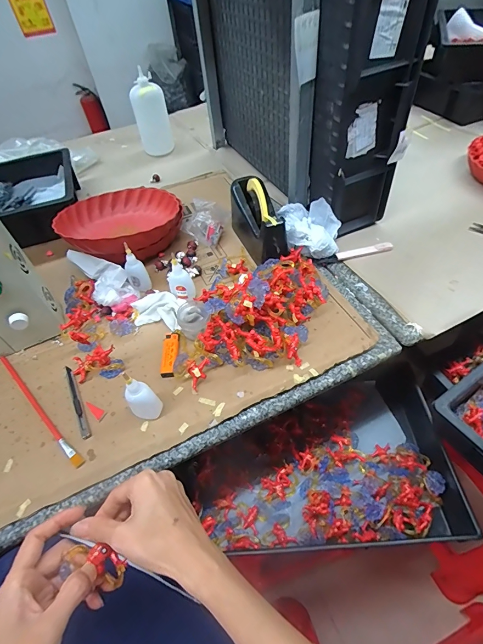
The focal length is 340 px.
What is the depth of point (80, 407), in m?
0.51
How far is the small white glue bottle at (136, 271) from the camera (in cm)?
62.8
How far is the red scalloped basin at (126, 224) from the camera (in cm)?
72.9
